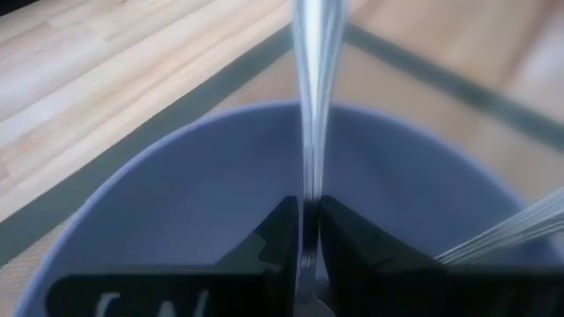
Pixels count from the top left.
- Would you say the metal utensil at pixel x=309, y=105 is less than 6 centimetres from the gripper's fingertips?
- Yes.
